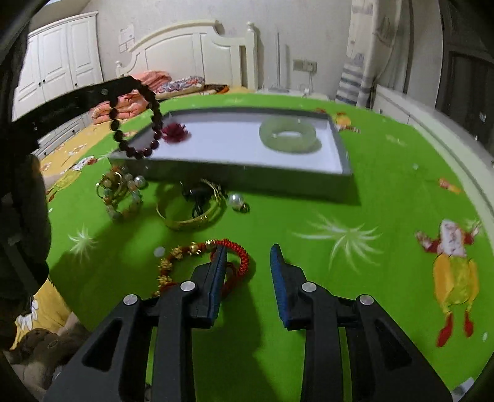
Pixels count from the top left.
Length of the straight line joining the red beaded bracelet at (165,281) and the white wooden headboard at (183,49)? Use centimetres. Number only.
172.0
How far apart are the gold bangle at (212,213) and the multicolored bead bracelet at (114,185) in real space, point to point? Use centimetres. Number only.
13.2
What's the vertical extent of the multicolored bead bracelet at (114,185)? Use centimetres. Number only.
2.5
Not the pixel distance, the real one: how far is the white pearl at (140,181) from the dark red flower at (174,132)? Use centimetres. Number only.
11.5
